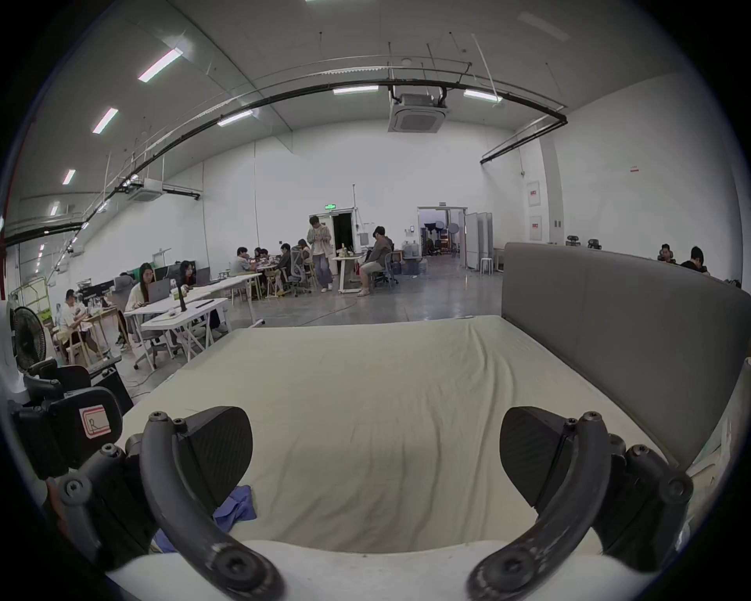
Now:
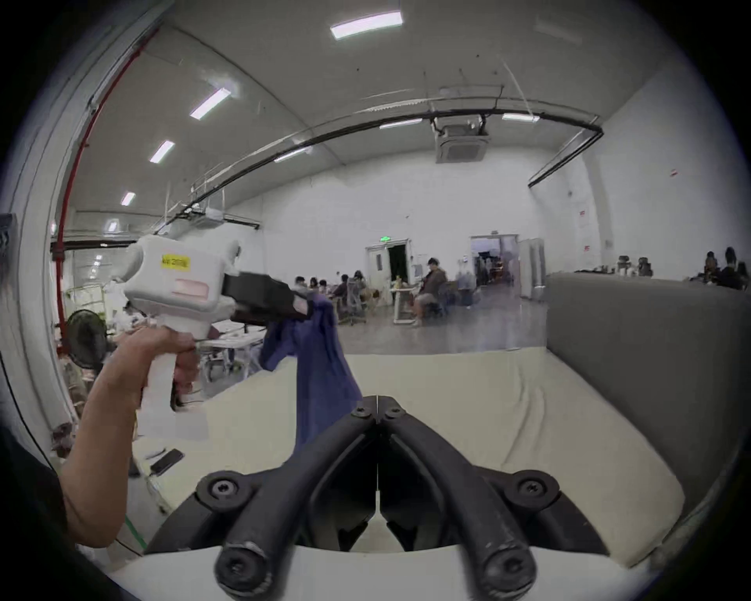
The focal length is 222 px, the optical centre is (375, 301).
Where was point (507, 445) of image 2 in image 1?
[484, 420]
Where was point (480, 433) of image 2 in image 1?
[451, 409]
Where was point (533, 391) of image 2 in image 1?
[498, 361]
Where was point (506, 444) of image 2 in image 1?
[482, 420]
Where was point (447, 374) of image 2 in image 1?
[403, 345]
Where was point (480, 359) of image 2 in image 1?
[436, 328]
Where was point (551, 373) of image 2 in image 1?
[513, 342]
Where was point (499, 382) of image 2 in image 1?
[460, 352]
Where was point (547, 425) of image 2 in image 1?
[521, 396]
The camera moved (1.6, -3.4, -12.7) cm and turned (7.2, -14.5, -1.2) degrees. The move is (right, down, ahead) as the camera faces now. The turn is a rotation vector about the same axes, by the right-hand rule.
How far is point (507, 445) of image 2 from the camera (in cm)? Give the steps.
In image 1: (484, 420)
Lens distortion: too large to triangulate
Depth by eye ≈ 53.3 cm
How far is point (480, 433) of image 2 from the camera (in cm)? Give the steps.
In image 1: (451, 409)
Lens distortion: too large to triangulate
Depth by eye ≈ 62.8 cm
